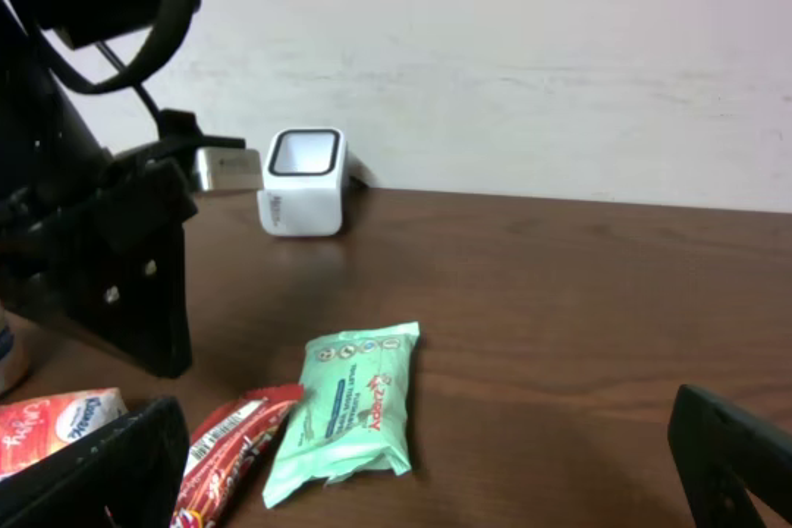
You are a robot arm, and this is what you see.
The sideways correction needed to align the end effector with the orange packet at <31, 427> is 22.6 cm to the left.
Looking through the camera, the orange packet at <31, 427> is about 27.1 cm away.
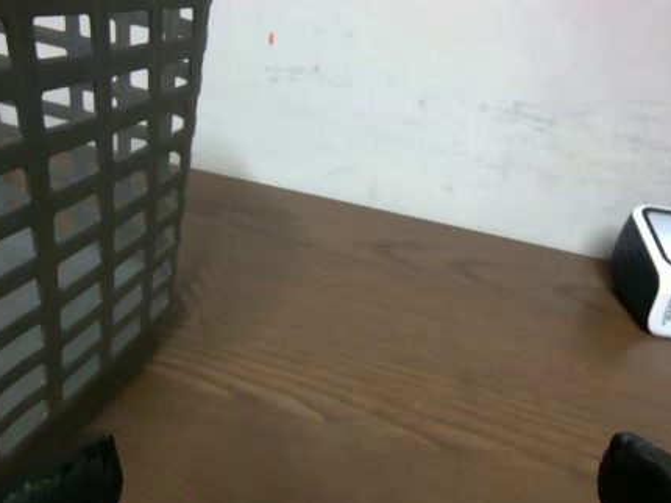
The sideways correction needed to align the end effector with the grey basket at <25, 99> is 10.4 cm to the left.
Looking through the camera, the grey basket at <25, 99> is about 16.0 cm away.
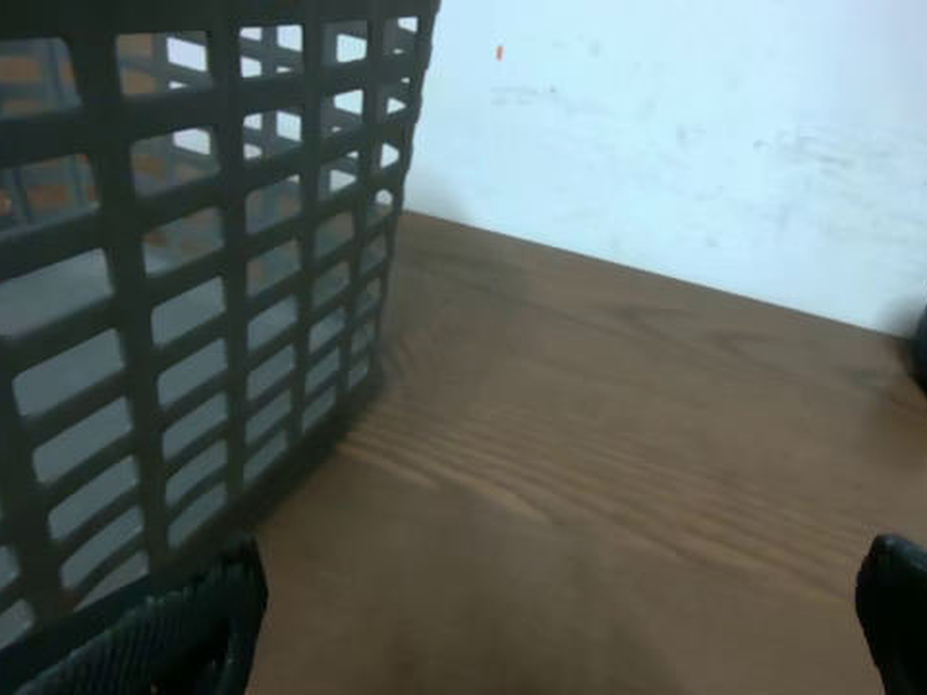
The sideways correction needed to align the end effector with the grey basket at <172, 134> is 9.9 cm to the left.
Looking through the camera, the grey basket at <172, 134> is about 16.1 cm away.
